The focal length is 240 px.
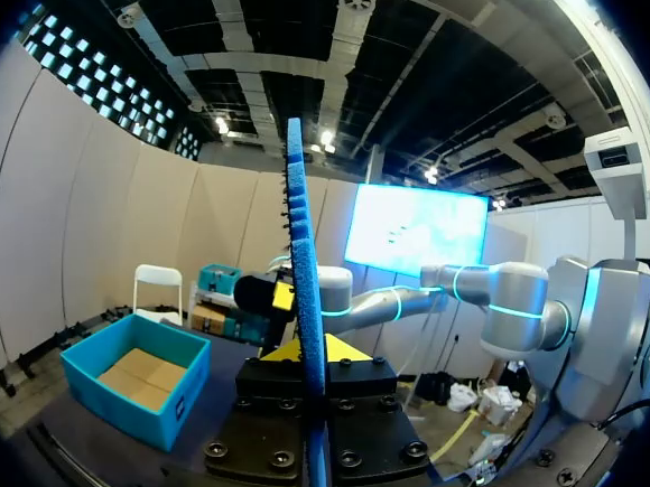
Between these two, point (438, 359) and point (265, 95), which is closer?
point (438, 359)

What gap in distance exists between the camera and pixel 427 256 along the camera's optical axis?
5.171ft

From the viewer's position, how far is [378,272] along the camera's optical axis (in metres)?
2.122

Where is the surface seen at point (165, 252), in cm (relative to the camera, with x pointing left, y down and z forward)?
(179.6, 9.8, 223.8)

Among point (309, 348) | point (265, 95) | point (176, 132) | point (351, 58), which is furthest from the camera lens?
point (176, 132)

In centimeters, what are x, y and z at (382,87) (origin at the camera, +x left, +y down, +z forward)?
(-120.3, -317.4, 398.5)

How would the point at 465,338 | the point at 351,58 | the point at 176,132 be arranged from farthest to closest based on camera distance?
the point at 176,132, the point at 351,58, the point at 465,338

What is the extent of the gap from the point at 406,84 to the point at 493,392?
501.6 cm

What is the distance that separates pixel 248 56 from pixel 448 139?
16.120 feet

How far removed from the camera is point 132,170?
168.8cm

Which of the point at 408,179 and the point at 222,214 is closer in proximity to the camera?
the point at 222,214

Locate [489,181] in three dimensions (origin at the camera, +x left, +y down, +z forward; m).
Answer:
(-4.786, -1.790, 5.527)

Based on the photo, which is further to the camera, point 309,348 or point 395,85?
point 395,85

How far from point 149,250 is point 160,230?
259 mm

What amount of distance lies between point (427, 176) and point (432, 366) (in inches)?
221.32

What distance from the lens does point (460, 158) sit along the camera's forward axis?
5328 millimetres

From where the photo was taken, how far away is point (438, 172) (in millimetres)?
6079

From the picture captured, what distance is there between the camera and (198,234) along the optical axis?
2310mm

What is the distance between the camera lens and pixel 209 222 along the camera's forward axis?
2.309 m

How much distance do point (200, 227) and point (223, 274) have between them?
3.001ft

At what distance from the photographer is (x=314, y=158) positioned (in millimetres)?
6593

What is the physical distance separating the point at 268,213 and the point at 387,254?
1.220 m

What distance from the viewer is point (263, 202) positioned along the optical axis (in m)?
2.293
